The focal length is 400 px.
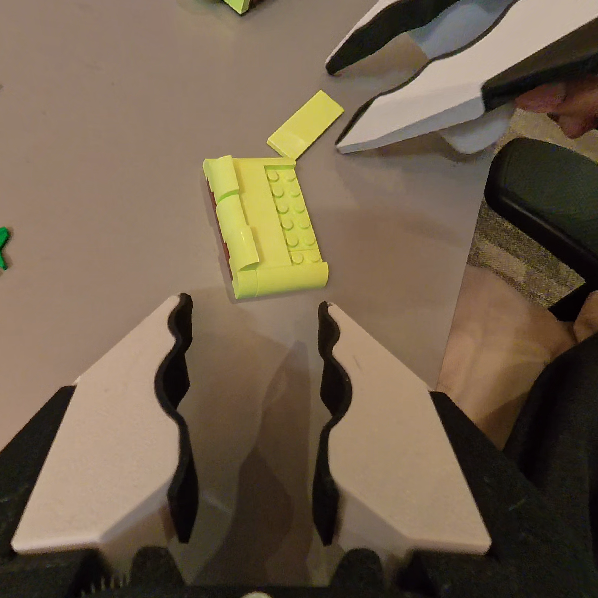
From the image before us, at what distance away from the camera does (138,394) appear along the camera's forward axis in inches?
3.37

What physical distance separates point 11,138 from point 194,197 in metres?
0.072

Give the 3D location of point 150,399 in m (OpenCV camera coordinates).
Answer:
(-0.034, 0.023, 0.085)

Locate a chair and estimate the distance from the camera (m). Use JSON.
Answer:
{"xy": [593, 223], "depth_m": 0.304}

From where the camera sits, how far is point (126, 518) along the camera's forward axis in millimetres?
59

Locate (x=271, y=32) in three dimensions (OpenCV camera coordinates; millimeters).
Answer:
(-17, -138, 231)

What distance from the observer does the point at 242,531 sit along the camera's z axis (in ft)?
0.425

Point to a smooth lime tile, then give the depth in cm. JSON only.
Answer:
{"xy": [305, 123], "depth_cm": 21.2}

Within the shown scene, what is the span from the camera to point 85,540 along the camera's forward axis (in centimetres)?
5.5

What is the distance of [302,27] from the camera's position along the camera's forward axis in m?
0.241

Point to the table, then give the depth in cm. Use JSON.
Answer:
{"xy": [95, 73], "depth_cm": 18.1}

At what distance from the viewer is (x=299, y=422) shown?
0.153m

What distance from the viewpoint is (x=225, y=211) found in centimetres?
16.5

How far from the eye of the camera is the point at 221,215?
0.547 ft

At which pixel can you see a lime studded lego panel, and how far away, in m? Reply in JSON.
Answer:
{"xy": [264, 226], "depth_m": 0.170}
